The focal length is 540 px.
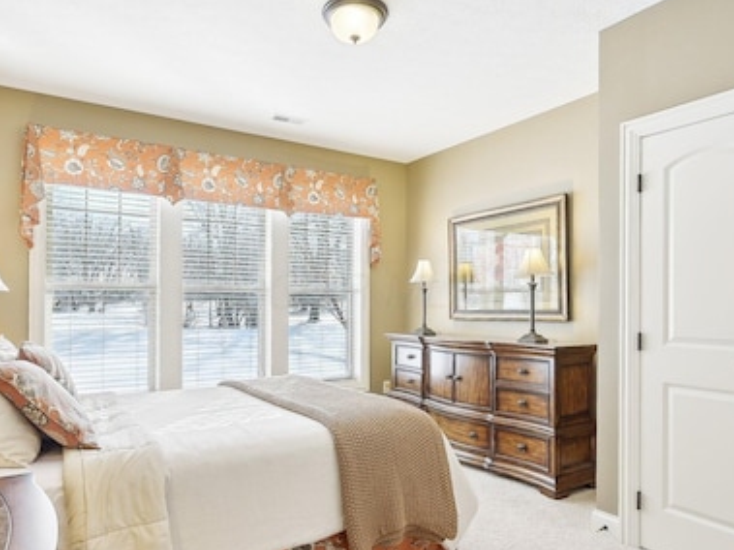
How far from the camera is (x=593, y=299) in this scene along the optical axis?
3824 mm

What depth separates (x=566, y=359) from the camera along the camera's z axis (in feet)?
11.5

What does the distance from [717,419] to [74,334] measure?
3996 mm

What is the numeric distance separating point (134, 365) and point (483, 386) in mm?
2646

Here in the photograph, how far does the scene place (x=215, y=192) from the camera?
4.43 m

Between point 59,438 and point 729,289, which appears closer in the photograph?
point 59,438

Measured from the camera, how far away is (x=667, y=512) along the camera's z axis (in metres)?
2.56

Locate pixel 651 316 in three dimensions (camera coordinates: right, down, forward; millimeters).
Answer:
(1389, 207, 2679)

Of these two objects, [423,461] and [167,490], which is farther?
[423,461]

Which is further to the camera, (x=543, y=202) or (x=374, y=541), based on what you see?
(x=543, y=202)

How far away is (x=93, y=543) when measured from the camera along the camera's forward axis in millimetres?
1563

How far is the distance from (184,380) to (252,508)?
267 centimetres

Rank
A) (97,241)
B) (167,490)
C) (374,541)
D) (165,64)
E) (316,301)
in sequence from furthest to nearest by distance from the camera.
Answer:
(316,301) > (97,241) > (165,64) > (374,541) > (167,490)

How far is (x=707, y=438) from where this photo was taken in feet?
8.01

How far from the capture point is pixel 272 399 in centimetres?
269

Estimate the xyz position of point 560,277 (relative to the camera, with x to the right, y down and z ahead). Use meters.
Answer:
(1.42, 0.03, 4.02)

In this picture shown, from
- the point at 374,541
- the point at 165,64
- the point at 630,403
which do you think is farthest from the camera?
the point at 165,64

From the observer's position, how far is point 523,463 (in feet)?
11.9

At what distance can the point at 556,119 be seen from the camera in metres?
4.13

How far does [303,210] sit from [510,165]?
1.83 metres

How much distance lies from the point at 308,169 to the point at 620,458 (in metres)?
3.44

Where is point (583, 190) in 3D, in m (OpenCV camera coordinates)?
(1.54, -0.59, 3.91)

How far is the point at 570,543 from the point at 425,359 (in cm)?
195
